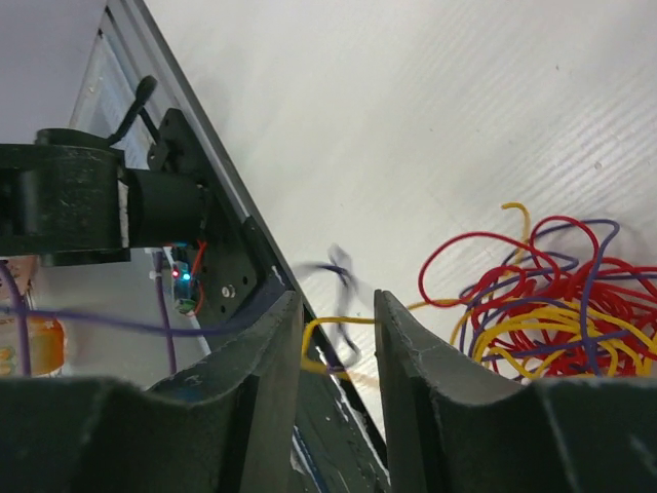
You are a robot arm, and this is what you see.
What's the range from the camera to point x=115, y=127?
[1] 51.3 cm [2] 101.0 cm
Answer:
1
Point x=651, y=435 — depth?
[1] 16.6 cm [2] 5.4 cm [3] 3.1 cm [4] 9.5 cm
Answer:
3
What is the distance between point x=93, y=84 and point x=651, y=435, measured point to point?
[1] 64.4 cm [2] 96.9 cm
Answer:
1
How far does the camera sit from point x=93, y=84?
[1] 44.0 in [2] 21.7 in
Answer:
2
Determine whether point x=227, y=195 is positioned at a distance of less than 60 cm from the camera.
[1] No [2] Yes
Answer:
2
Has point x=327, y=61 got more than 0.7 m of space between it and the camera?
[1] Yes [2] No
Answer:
2
